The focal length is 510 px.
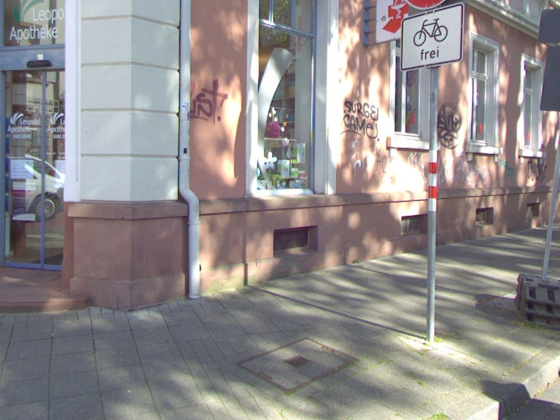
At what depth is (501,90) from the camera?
10.2 meters

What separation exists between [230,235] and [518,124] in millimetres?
8007

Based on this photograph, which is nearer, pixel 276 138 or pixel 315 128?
pixel 315 128

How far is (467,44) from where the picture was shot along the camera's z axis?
12.8 feet

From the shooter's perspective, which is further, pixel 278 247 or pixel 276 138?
pixel 276 138

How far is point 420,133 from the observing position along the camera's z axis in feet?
27.5

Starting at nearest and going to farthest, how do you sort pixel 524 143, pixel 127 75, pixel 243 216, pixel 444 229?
pixel 127 75 → pixel 243 216 → pixel 444 229 → pixel 524 143

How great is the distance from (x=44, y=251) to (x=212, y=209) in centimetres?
210

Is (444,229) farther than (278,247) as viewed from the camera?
Yes

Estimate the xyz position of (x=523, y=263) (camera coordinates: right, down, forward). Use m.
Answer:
(3.37, 0.71, 7.45)

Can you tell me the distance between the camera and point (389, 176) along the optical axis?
7.55 m

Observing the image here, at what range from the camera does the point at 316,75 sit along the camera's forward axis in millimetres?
6581

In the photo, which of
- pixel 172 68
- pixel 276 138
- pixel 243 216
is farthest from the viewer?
pixel 276 138

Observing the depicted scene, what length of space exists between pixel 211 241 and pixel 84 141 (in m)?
1.57

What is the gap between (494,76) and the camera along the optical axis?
10.2 meters

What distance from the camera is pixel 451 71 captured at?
8.71 m

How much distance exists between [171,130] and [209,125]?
0.49 meters

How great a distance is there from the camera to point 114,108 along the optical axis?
4478mm

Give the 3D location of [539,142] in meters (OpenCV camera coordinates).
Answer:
(5.88, -1.50, 12.02)

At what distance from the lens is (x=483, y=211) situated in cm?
1012

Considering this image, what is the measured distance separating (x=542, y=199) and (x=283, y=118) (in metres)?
7.50

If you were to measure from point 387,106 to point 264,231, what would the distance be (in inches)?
116

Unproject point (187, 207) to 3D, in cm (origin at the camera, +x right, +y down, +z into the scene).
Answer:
(-88, -2, 481)
